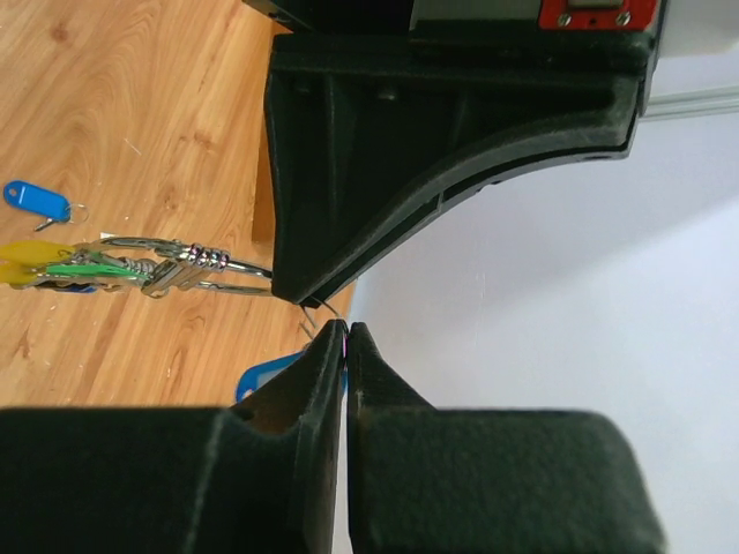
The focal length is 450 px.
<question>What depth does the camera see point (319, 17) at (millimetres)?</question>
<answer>It's about 125 mm away.</answer>
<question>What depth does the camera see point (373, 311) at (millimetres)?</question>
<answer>It's about 861 mm away.</answer>
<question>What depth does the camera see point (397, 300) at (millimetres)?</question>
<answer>It's about 851 mm away.</answer>
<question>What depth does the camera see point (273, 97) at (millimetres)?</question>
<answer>It's about 137 mm away.</answer>
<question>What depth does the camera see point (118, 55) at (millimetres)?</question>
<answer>It's about 425 mm away.</answer>
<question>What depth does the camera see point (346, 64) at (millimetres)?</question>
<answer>It's about 120 mm away.</answer>
